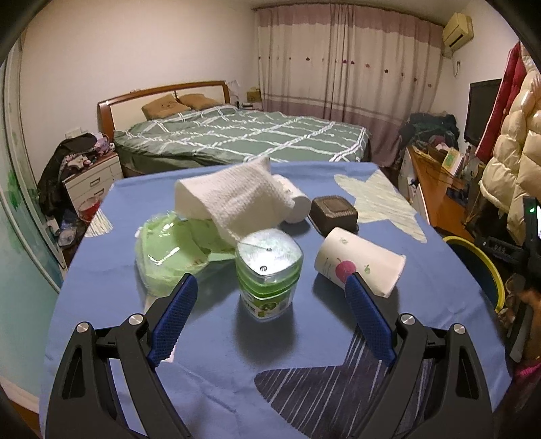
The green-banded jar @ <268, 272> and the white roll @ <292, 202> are 107 mm apart.
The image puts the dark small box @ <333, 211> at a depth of 289 mm.
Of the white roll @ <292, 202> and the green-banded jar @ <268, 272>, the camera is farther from the white roll.
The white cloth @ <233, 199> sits 221 mm from the camera.
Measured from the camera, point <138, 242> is 226 mm away.
